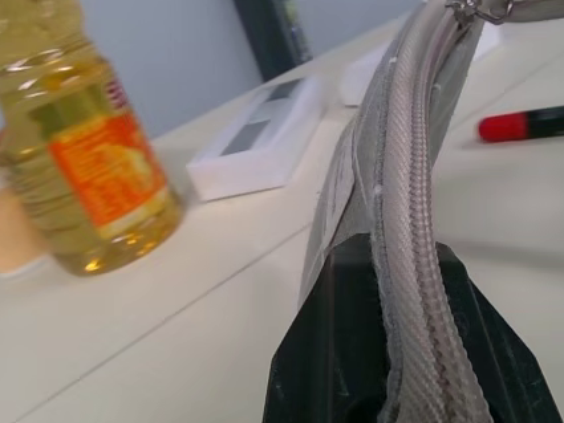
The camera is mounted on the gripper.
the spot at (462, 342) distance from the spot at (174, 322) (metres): 0.246
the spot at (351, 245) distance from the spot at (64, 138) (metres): 0.312
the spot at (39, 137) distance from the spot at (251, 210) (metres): 0.143
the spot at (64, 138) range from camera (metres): 0.343
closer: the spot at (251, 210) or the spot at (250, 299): spot at (250, 299)
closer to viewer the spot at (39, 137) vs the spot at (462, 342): spot at (462, 342)
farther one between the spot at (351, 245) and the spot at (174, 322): spot at (174, 322)
